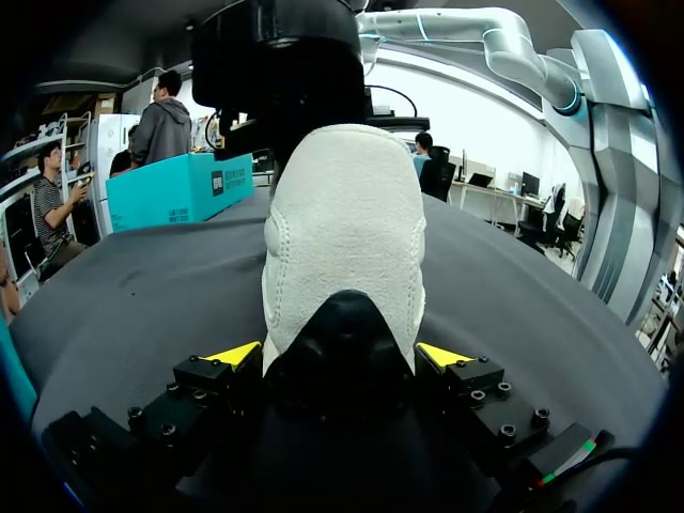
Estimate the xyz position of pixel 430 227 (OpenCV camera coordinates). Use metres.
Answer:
(0.169, -0.065, 0.398)

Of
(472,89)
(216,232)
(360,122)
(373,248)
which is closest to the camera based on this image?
(373,248)

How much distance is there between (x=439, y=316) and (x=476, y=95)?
13.679 feet

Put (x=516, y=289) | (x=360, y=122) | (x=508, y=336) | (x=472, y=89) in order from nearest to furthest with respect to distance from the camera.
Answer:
(x=360, y=122)
(x=508, y=336)
(x=516, y=289)
(x=472, y=89)

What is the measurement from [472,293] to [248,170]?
2.192 ft

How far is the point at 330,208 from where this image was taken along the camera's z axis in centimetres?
7.8

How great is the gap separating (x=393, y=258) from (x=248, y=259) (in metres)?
0.208

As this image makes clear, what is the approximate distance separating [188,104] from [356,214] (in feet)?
13.380

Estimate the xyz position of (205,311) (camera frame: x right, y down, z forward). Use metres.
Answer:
(-0.109, 0.040, 0.157)

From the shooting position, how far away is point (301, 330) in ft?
0.251

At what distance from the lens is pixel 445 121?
2.668 m

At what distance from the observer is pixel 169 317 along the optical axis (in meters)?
0.142

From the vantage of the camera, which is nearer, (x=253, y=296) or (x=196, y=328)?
(x=196, y=328)

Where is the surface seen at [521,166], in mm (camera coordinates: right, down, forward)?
(3416, -1810, 2959)

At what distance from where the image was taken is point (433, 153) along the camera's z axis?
188.2 centimetres

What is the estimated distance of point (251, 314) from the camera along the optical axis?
6.31 inches

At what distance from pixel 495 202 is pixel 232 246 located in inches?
165.61

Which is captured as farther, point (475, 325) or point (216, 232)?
point (216, 232)

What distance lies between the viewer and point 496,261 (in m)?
0.268

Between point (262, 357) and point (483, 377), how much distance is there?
97 millimetres

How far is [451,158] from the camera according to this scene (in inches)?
109.13

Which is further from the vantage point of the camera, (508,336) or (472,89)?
(472,89)

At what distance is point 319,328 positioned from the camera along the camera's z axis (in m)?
0.072
